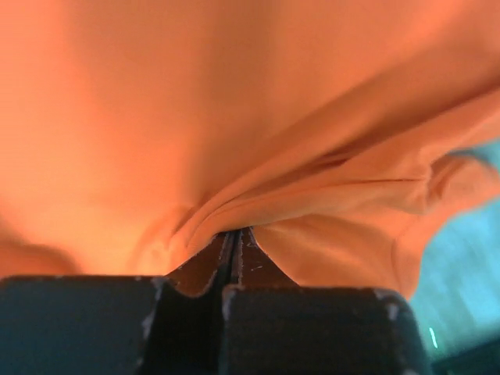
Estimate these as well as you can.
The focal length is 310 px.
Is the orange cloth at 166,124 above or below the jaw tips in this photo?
The orange cloth at 166,124 appears above the jaw tips in the photo.

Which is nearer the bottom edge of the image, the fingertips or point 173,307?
Point 173,307 is nearer the bottom of the image than the fingertips.

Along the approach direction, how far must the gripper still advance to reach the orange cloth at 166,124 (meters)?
0.009 m more.

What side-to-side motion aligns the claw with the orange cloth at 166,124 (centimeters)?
2.5 cm left to line up with the orange cloth at 166,124.

